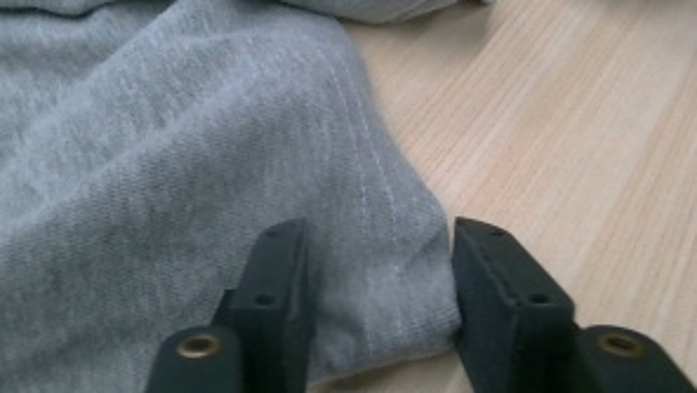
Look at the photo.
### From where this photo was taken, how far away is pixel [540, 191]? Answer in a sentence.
Seen from the camera, pixel [540, 191] lies at a depth of 5.1 inches.

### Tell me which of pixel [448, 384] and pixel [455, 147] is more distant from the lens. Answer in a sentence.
Checking pixel [448, 384] against pixel [455, 147], the farther from the camera turns out to be pixel [455, 147].

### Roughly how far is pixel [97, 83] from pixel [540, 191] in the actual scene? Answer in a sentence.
Taking depth into account, pixel [97, 83] and pixel [540, 191] are 4.1 inches apart.

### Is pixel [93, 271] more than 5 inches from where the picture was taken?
no

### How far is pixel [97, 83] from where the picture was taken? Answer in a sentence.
Measured from the camera, pixel [97, 83] is 4.0 inches away.

